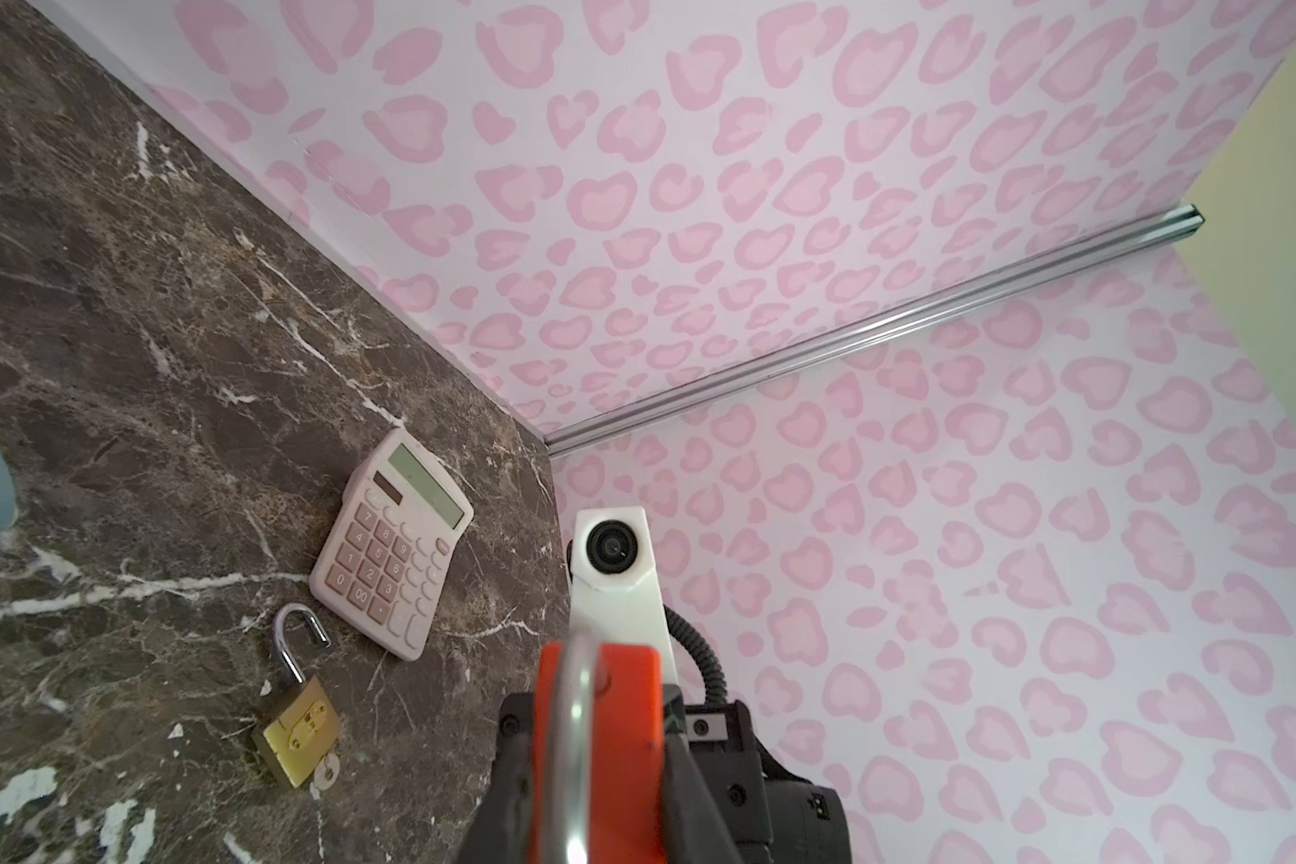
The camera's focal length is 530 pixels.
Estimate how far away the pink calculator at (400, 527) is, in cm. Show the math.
Real size ≈ 14.9 cm
Endpoints: (359, 630), (430, 453)
Size in the image = √((430 − 359)² + (630 − 453)²) = 191 px
Depth = focal length × real size ÷ size in the image = 530 × 14.9 ÷ 191 = 41.3 cm
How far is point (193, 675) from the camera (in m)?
0.28
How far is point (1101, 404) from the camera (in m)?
0.70
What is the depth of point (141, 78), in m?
0.36
